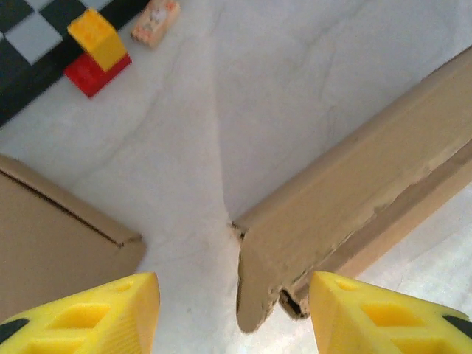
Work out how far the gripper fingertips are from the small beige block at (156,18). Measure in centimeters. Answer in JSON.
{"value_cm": 32.4}
